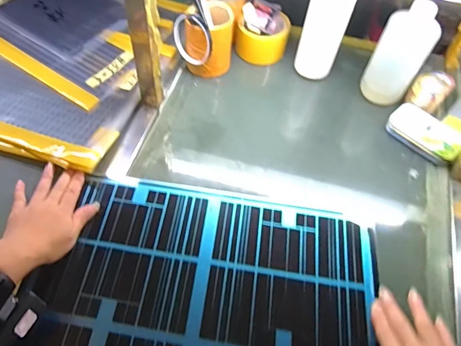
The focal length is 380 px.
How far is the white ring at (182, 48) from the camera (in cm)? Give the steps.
Edge pixels: (194, 14), (194, 66)
Actual span ~ 9.0 cm
Span in pixels = 66 - 14 = 52 px
Distance = focal length * actual span / span in pixels = 380 * 9.0 / 52 = 65.8 cm
